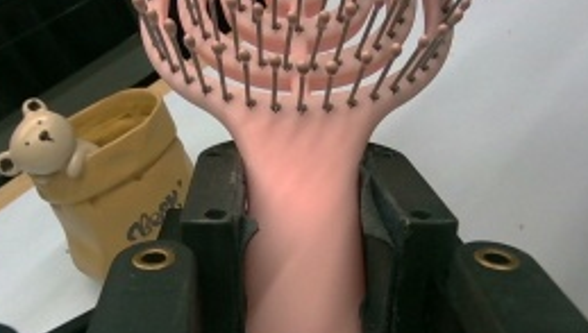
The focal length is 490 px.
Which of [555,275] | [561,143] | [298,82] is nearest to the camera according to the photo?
[298,82]

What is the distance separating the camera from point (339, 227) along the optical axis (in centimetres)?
9.5

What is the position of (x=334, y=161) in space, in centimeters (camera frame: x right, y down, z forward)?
(0.8, -0.1, 9.9)

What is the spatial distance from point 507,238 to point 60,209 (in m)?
0.204

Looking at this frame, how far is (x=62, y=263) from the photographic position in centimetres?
29.6

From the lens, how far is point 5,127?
154.8 centimetres

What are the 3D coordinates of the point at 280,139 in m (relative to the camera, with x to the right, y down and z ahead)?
(-0.003, -0.005, 0.100)

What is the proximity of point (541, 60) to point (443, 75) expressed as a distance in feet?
0.187

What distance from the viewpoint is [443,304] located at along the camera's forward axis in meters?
0.078

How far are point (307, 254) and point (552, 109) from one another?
0.230 meters

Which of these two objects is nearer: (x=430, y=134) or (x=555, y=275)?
(x=555, y=275)

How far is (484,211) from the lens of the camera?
0.228 meters

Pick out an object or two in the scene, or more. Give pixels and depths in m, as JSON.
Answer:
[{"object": "cup", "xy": [114, 186], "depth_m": 0.226}, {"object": "pink handle", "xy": [305, 227], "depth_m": 0.094}]

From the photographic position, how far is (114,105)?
274 mm

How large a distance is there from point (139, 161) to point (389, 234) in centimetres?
17.2

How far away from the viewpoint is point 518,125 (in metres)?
0.270

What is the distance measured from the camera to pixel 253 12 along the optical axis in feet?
0.317
